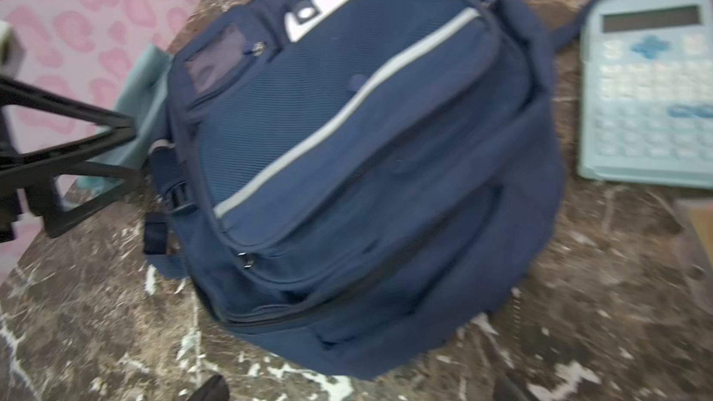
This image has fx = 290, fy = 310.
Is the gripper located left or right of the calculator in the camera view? left
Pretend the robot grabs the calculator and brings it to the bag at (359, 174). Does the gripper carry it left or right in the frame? left
